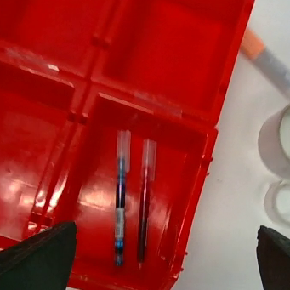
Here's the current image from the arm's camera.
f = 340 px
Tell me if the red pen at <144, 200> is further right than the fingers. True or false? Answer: False.
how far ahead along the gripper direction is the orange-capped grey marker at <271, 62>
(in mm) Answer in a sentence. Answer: Measured along the approach axis, the fingertips are short of the orange-capped grey marker at <271, 62> by 287 millimetres.
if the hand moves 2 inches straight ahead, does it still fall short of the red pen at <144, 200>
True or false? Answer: True.
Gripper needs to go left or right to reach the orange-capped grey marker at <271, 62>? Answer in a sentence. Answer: To grasp the orange-capped grey marker at <271, 62>, the jaws have to slide right.
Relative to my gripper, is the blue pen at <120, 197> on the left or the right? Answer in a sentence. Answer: For alignment with the blue pen at <120, 197>, the direction of travel is left.
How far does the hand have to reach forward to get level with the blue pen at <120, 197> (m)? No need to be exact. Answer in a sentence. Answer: For the fingertips to be even with the blue pen at <120, 197>, the arm must advance 0.14 metres.
